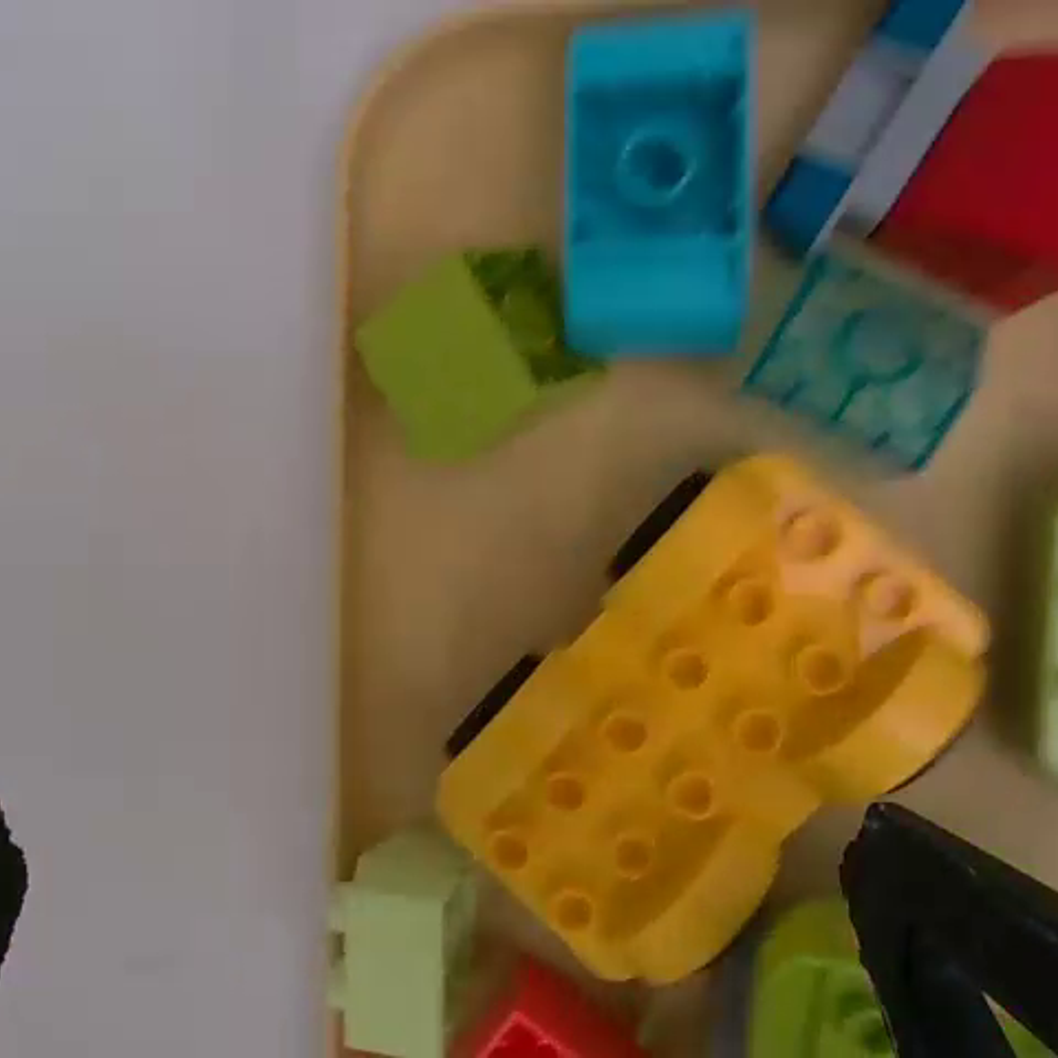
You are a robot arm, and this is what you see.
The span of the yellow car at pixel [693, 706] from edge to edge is 5.3 centimetres.
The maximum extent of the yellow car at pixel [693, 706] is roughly 9.8 centimetres.
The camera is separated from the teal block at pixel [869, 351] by 15.3 centimetres.
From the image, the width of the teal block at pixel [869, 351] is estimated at 3.4 centimetres.
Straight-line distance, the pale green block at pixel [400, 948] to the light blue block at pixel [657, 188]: 15.5 centimetres.
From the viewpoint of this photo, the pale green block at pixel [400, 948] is 16.9 centimetres away.
